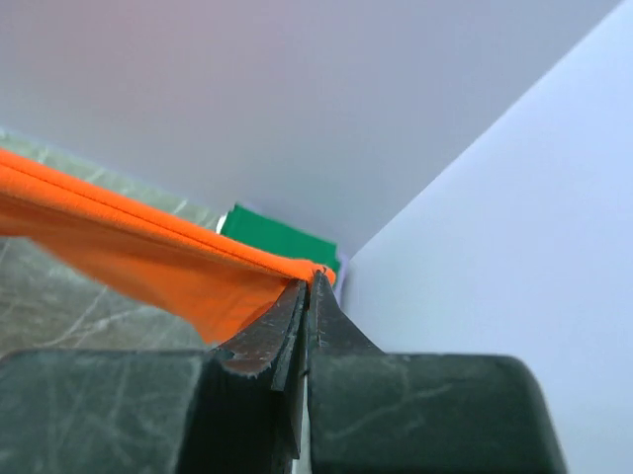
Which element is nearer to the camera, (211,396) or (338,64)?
(211,396)

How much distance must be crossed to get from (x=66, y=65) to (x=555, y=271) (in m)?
0.684

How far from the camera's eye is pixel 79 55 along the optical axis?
0.539 meters

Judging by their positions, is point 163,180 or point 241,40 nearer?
point 241,40

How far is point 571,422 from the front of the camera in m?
0.324

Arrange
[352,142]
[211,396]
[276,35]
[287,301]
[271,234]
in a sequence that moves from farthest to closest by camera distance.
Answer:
[271,234], [352,142], [276,35], [287,301], [211,396]

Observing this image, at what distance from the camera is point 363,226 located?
2.531 ft

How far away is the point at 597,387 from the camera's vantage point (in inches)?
12.36

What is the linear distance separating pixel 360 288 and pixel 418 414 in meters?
0.728

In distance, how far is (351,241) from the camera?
0.810 metres

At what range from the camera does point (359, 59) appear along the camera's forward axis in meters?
0.518

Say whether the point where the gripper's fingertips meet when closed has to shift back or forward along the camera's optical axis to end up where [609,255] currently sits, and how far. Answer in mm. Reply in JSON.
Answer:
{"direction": "forward", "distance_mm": 195}

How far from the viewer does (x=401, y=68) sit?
20.62 inches

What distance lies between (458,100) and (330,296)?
516 millimetres

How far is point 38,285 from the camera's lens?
547mm

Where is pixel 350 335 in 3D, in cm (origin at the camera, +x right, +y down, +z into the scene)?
(0.6, 2.3, 8.8)

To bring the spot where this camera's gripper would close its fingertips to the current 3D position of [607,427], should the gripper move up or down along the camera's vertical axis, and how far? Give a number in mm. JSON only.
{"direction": "down", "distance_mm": 130}

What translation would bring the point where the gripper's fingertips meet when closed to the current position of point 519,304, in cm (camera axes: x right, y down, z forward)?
(21.3, 5.6, 26.2)

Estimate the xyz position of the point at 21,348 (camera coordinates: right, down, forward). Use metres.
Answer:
(-0.394, 0.147, 0.500)

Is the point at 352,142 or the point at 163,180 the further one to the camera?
the point at 163,180

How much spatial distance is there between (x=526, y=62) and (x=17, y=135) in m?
0.801

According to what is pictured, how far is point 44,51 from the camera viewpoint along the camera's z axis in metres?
0.539

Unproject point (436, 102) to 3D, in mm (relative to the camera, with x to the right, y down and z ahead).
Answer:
(161, -191, 556)

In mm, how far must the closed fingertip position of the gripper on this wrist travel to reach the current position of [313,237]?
588

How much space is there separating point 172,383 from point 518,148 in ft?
1.799

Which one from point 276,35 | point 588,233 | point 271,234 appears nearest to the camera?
point 588,233

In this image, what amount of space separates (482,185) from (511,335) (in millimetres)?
220
